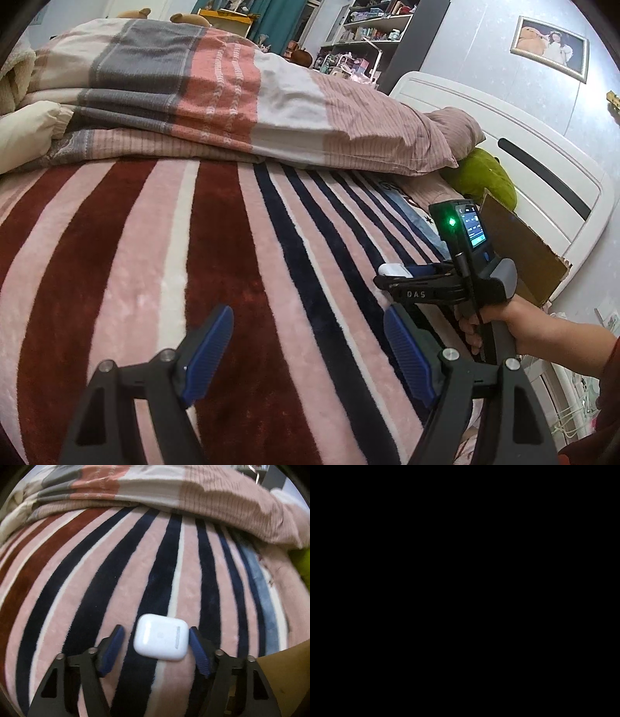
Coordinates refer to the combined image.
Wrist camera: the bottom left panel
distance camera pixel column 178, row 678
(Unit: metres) 0.091 m
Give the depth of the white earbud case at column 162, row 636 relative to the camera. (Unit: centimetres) 9.2 cm
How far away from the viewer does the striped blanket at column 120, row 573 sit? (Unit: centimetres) 13.4 cm
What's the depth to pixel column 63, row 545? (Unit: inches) 5.5 in
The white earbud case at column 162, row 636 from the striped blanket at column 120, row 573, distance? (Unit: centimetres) 8.6 cm
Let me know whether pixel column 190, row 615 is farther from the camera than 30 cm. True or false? false
